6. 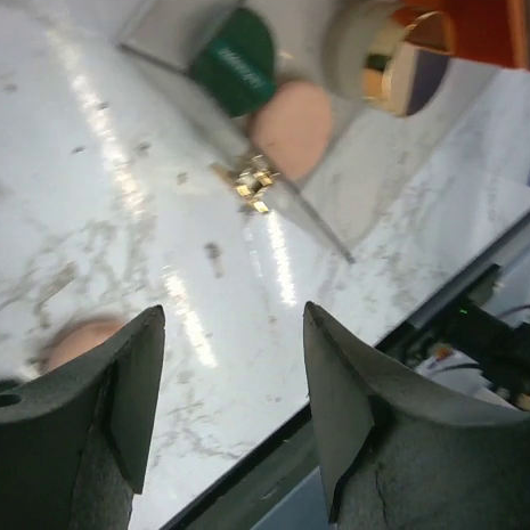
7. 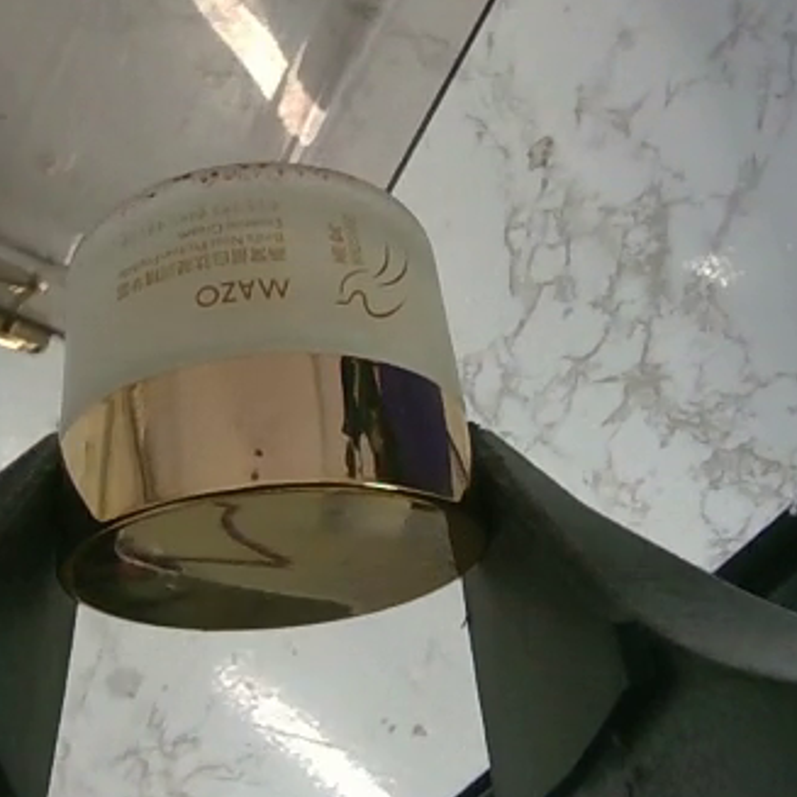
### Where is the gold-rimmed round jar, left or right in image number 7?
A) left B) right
A

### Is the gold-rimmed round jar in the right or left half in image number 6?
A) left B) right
B

